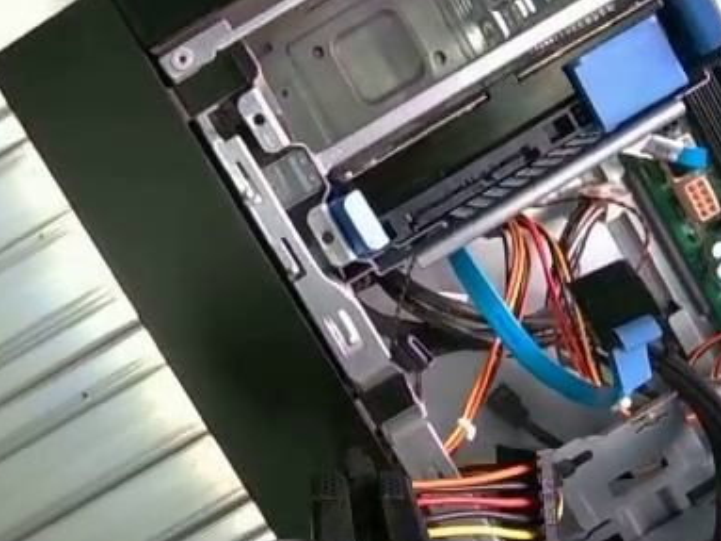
Can you tell me which is farther away, pixel (424,332) or pixel (375,457)?
A. pixel (375,457)
B. pixel (424,332)
Answer: B. pixel (424,332)
I need to know: is pixel (85,432) over 200 millimetres from the camera?
A. No
B. Yes
Answer: B. Yes
Estimate the distance that separates pixel (51,68) and pixel (400,138).
A. 57 millimetres
B. 92 millimetres
Answer: B. 92 millimetres
Out of pixel (51,68) and pixel (400,138), which one is the farther away?
A. pixel (400,138)
B. pixel (51,68)
Answer: A. pixel (400,138)
